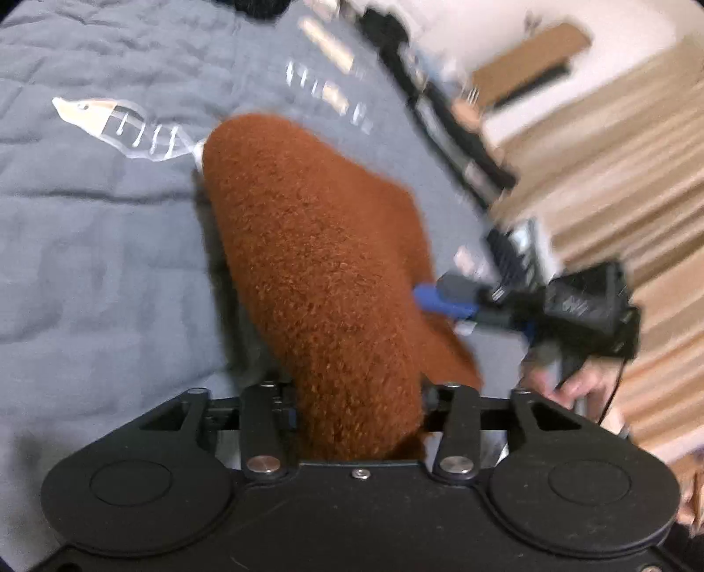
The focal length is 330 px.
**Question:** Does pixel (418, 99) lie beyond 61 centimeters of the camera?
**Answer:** Yes

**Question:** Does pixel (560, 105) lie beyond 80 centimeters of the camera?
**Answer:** Yes

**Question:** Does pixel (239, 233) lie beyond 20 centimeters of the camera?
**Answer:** No

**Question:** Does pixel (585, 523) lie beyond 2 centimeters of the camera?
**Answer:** Yes

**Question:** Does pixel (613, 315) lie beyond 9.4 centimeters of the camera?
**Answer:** Yes

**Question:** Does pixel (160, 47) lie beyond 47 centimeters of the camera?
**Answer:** No

